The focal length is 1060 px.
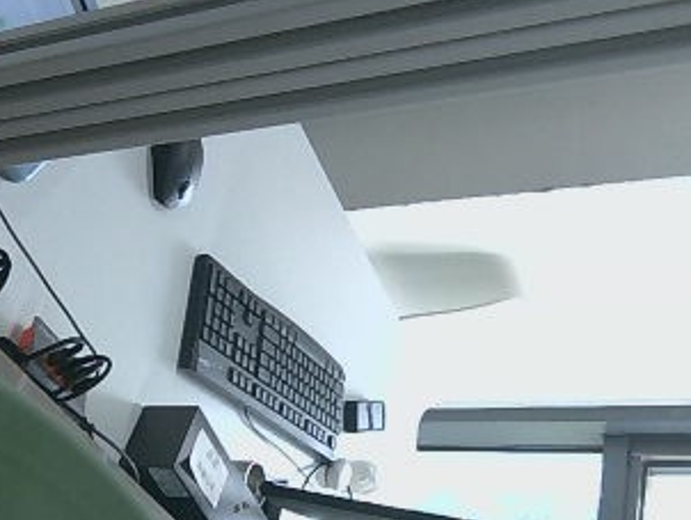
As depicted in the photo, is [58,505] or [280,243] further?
[280,243]

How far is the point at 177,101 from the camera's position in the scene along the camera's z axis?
0.483 metres

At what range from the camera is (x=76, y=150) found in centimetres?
52.3

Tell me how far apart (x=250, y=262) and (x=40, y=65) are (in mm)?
913

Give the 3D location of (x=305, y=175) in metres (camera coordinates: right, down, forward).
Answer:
(-0.059, -0.122, 1.569)

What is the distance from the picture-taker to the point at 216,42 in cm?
45.2

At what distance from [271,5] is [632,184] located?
81.21 inches

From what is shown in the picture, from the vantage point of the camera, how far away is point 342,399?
1.604m

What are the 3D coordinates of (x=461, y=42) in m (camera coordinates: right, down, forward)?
(0.044, -0.084, 0.431)

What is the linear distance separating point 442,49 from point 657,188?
206.4 centimetres

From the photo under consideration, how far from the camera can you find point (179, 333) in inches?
47.64

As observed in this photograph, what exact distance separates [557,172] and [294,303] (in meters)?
1.133

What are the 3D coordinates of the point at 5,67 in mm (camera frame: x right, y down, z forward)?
(-157, -89, 489)

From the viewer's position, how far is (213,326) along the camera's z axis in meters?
1.247

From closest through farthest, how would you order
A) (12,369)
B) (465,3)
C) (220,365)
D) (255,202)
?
(465,3)
(12,369)
(220,365)
(255,202)

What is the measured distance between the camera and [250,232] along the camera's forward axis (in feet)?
4.580

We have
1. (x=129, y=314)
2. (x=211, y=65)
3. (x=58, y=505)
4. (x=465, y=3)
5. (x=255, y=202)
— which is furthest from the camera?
(x=255, y=202)

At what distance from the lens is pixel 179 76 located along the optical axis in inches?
18.42

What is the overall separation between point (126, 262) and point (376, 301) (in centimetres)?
76.8

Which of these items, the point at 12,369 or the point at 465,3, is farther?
the point at 12,369

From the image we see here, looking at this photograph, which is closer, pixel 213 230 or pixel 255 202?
pixel 213 230

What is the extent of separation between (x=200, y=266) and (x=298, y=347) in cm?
26.1

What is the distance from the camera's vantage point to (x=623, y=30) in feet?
1.353
